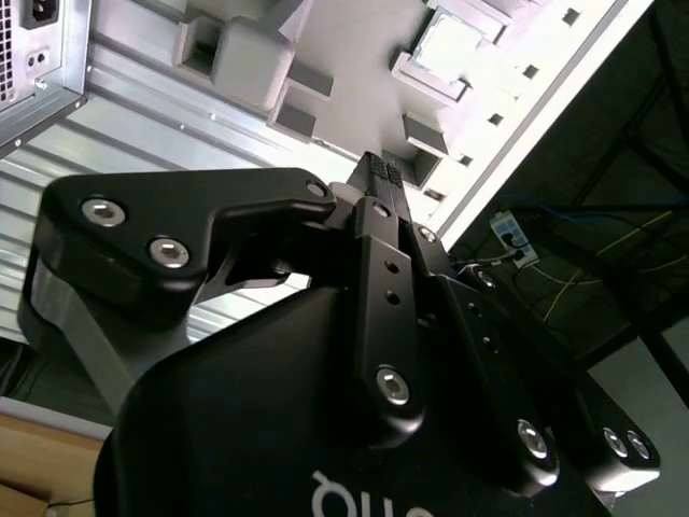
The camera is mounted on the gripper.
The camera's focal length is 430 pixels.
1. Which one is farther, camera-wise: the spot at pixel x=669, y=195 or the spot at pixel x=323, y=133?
Seen from the camera, of the spot at pixel x=669, y=195 and the spot at pixel x=323, y=133 the further one is the spot at pixel x=669, y=195.
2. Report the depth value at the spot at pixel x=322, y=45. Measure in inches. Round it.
In this image, the depth of the spot at pixel x=322, y=45 is roughly 12 inches.
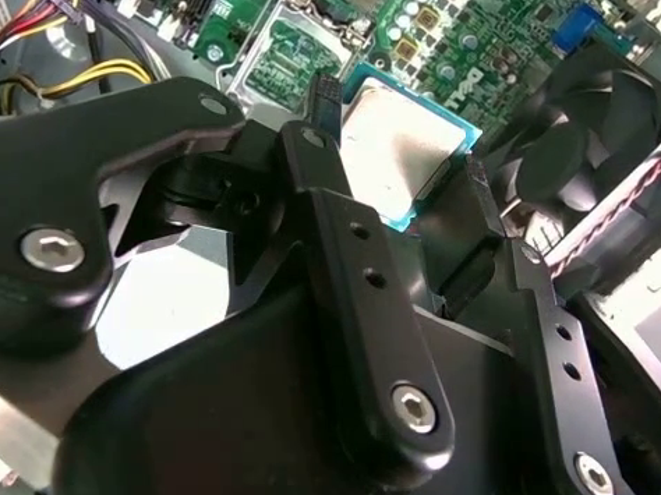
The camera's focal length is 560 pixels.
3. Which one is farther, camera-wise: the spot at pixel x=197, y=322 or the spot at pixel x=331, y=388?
Seen from the camera, of the spot at pixel x=197, y=322 and the spot at pixel x=331, y=388 the further one is the spot at pixel x=197, y=322.
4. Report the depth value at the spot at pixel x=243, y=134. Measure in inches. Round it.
In this image, the depth of the spot at pixel x=243, y=134 is roughly 5 inches.
